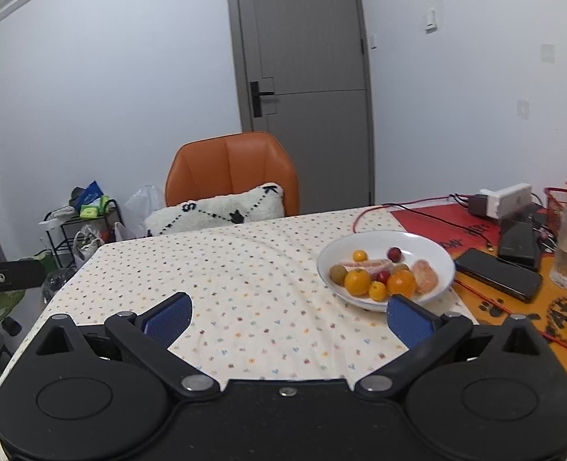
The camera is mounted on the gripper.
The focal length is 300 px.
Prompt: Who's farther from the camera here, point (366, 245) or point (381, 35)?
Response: It's point (381, 35).

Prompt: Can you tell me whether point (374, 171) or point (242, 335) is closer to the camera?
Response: That's point (242, 335).

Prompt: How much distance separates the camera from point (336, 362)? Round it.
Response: About 32 centimetres from the camera.

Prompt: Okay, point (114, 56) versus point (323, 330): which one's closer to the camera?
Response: I'd say point (323, 330).

